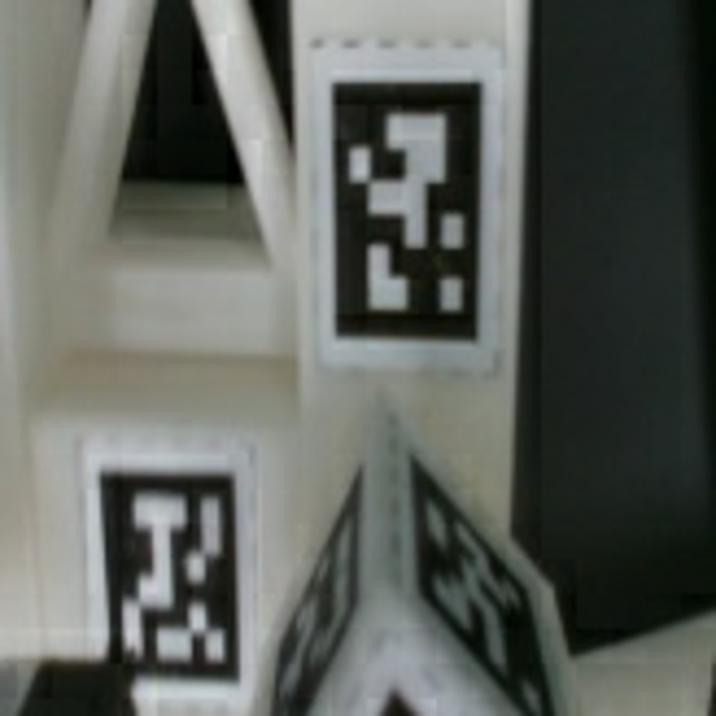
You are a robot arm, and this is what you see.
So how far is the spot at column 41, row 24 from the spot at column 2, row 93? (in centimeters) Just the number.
1.3
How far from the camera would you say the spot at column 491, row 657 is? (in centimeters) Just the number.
7.3
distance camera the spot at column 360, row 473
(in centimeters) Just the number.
8.6
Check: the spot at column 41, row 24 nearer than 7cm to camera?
no
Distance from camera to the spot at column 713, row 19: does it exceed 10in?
no
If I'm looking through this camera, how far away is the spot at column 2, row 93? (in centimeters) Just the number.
9.3
